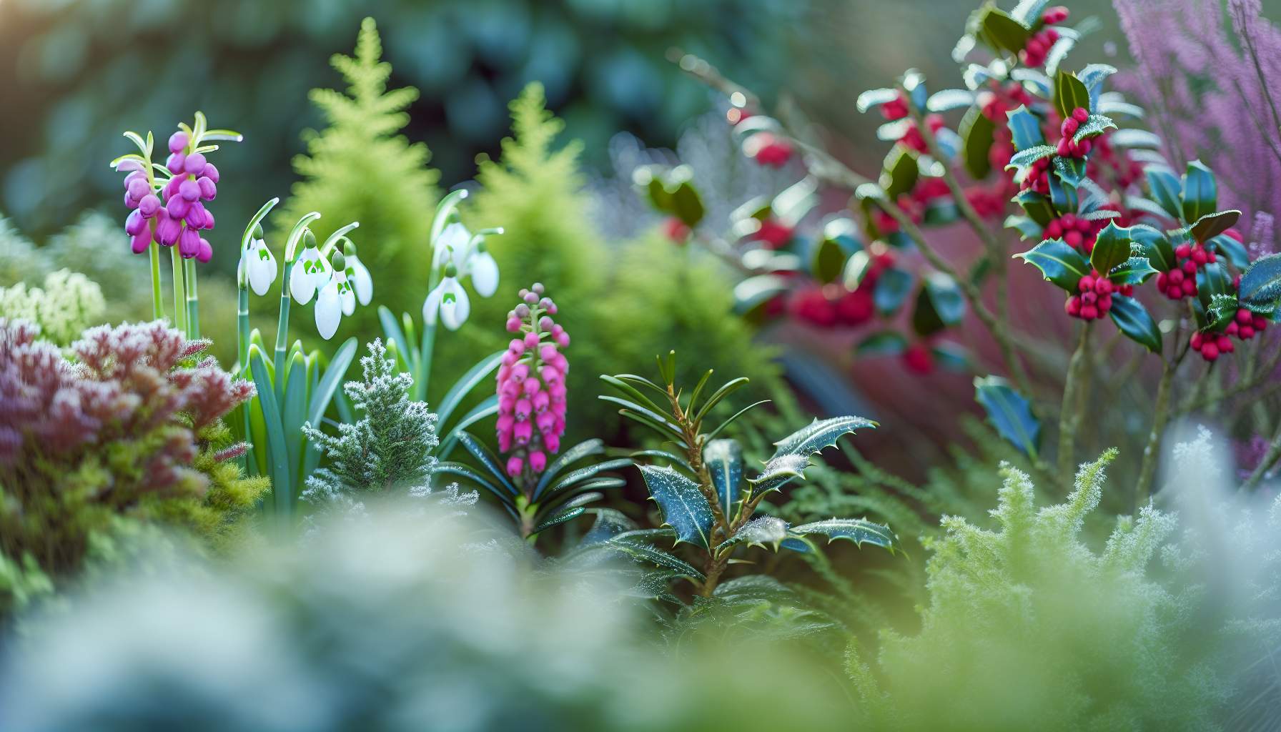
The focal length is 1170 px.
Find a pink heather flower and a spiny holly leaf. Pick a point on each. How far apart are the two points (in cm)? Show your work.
Pink heather flower: pixel (532, 384), depth ≈ 50.5 cm
Spiny holly leaf: pixel (851, 531), depth ≈ 47.3 cm
Offset across the image ≈ 14.4 cm
Depth offset = 50.5 − 47.3 = 3.2 cm
Straight-line distance = √(offset across the image² + depth offset²) = √(14.4² + 3.2²) = 14.8 cm
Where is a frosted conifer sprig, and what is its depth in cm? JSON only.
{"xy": [377, 437], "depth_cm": 49.1}
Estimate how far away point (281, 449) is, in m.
0.515
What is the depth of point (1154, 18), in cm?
56.7
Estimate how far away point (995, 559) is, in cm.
46.5
